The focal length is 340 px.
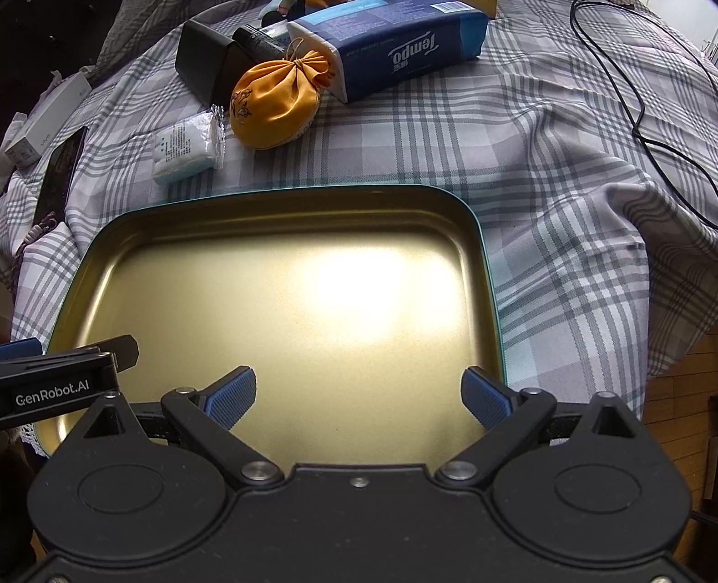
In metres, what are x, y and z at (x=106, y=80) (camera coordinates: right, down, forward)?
(-0.470, -0.393, 0.402)

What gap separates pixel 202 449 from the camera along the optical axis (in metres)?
0.062

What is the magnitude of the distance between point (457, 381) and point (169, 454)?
16.6 cm

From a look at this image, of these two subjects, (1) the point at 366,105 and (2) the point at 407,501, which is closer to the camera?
(2) the point at 407,501

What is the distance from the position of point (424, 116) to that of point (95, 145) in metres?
0.381

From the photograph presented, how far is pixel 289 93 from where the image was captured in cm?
21.2

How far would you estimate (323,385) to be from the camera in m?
0.195

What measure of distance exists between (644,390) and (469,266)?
14.0cm

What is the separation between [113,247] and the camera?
24.6 cm

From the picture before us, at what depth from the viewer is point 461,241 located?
0.213 m

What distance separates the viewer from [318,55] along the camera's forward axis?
0.218 m

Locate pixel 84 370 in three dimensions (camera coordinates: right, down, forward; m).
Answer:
(-0.125, 0.036, 0.113)

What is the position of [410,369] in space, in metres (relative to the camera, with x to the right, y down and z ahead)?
(0.030, 0.046, 0.194)

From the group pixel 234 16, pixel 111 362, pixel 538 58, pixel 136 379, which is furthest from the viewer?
pixel 234 16

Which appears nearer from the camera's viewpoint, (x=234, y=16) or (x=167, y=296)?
(x=167, y=296)

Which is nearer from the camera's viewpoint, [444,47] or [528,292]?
[528,292]

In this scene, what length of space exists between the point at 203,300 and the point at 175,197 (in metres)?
0.105

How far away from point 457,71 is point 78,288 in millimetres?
393

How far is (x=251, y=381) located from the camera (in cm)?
12.0

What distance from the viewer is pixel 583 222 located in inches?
6.82

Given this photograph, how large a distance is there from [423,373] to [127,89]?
526 mm

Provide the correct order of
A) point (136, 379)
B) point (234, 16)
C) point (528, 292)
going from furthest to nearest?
point (234, 16) > point (136, 379) > point (528, 292)

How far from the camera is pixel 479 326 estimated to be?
0.193 meters
